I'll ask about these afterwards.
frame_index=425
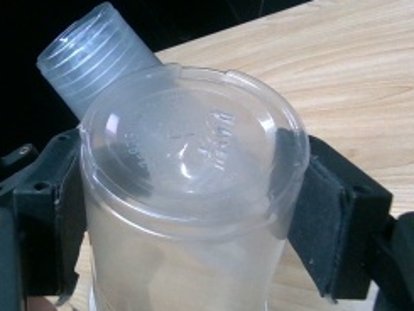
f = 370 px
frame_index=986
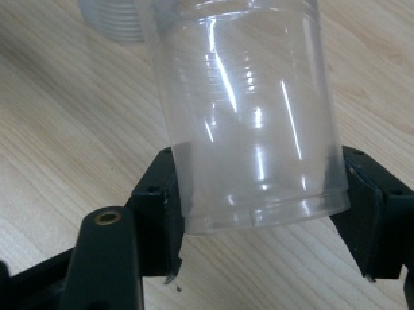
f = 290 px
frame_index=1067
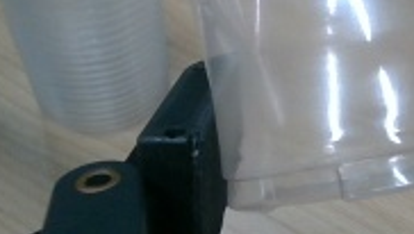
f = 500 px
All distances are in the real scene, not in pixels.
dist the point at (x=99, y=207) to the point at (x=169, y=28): 27.3 cm.
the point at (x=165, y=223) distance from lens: 7.6 cm.
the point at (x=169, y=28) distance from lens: 33.2 cm.
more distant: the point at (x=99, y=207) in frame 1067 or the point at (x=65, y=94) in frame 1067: The point at (x=65, y=94) in frame 1067.
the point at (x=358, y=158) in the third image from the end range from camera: 27.4 cm.
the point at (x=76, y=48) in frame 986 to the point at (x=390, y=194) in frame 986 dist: 22.0 cm.
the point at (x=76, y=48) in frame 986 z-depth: 21.6 cm.
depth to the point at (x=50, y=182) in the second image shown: 17.9 cm.
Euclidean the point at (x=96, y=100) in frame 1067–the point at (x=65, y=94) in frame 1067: 1.5 cm.
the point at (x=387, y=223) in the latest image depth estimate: 23.8 cm.
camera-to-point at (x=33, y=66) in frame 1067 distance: 24.8 cm.
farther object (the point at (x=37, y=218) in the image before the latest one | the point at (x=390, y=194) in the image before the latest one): The point at (x=37, y=218) in the image before the latest one.
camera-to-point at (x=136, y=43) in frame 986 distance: 22.1 cm.
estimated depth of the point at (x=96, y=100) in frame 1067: 25.6 cm.
